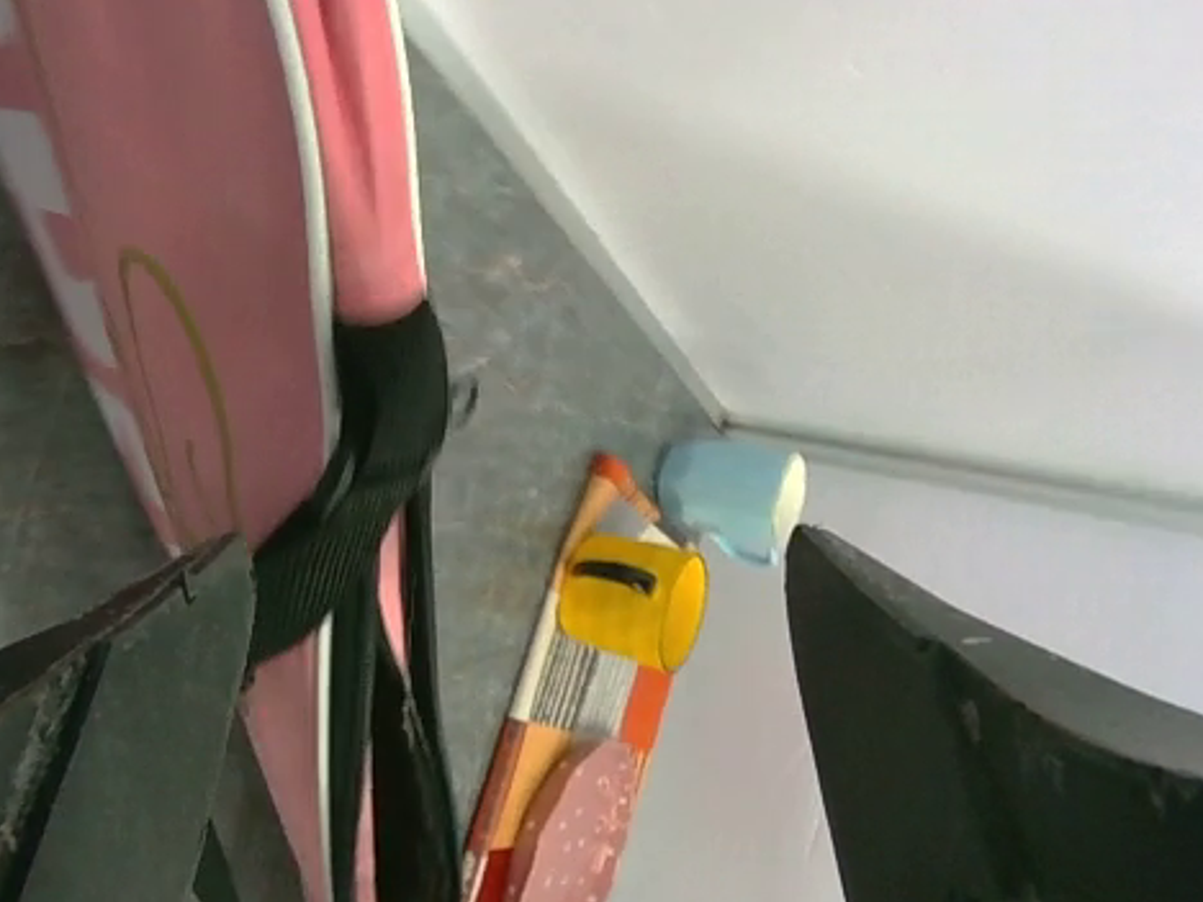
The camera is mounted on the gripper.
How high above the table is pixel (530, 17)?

~4.3 cm

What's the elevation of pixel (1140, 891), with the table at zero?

~32.7 cm

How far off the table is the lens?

~31.9 cm

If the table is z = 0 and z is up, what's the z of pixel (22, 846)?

~24.7 cm

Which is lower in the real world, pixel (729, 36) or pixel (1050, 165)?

Pixel (729, 36)

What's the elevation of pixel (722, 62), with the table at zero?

~13.3 cm

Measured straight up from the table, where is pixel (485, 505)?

~0.0 cm

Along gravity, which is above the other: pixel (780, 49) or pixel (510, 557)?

Pixel (780, 49)

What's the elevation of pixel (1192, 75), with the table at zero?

~33.5 cm

